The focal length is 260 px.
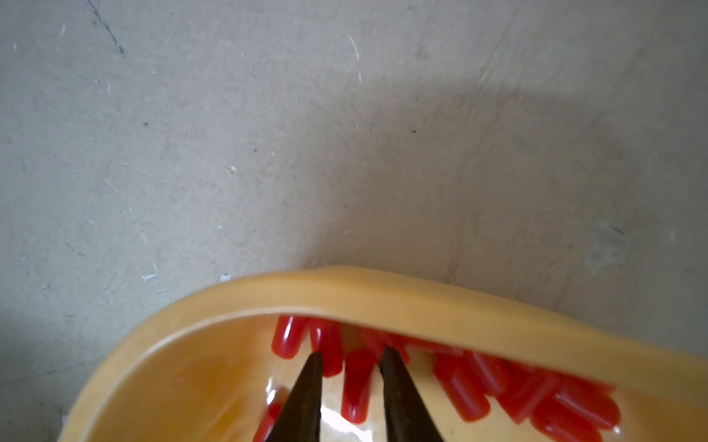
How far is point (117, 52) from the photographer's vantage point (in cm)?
11.4

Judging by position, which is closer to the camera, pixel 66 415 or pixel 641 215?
pixel 641 215

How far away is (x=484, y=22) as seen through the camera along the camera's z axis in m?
0.099

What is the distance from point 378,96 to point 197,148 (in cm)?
8.0

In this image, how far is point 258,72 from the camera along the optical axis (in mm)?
108

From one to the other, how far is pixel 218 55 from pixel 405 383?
13.7 cm

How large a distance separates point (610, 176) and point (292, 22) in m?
0.134

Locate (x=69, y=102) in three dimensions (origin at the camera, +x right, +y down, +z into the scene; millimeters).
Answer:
(-131, -51, 117)

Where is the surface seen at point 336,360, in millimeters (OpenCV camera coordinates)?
(-7, 51, 102)

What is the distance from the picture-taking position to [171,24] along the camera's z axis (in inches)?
4.35

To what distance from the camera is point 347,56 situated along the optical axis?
0.104 meters

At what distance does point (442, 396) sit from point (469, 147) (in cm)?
9.2

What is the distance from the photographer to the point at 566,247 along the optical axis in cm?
9.8

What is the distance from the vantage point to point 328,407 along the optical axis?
0.354ft

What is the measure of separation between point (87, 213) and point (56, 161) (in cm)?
2.8

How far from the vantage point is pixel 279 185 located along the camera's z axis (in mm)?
109

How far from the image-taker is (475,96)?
3.94 inches

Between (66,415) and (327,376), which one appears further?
(66,415)

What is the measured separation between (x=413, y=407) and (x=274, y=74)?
0.394 ft

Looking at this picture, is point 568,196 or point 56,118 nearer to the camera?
point 568,196

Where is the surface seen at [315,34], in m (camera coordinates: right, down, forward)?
(-0.016, -0.071, 0.105)
